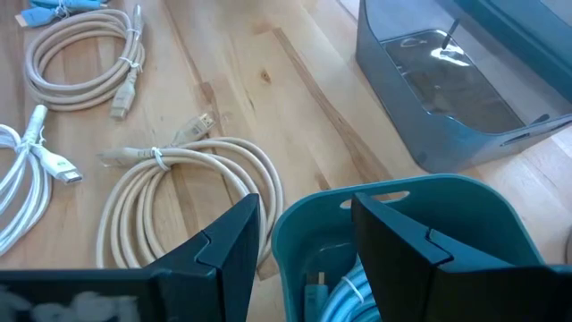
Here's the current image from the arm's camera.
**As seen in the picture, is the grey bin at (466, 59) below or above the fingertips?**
above

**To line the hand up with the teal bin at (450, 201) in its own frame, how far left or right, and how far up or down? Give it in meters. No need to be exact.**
right: 0.10 m / down: 0.04 m

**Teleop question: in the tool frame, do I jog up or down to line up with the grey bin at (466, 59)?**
up

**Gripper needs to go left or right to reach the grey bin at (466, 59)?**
right

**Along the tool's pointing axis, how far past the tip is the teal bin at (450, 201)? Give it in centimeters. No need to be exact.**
8 cm

